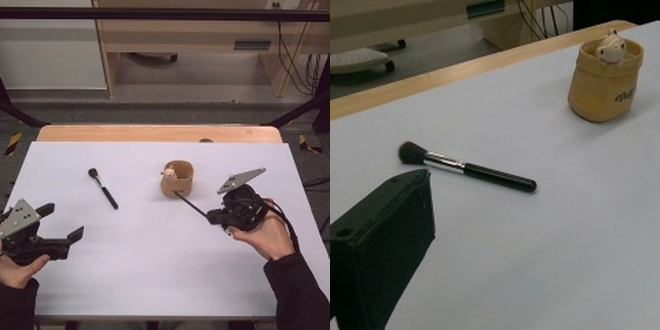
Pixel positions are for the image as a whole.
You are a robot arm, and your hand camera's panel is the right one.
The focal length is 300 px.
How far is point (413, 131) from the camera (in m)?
0.355
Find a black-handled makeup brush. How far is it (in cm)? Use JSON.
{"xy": [468, 167], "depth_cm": 29.6}
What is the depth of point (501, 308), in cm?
20.6
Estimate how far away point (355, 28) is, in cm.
123.5
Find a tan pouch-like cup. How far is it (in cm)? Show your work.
Location: (605, 83)
Edge pixels: (595, 121), (616, 30)
Size in the image = √((616 − 595)² + (121 − 30)²) = 93 px
Physical size ≈ 10.1 cm
Depth = focal length × physical size ÷ size in the image = 300 × 10.1 ÷ 93 = 32.6 cm
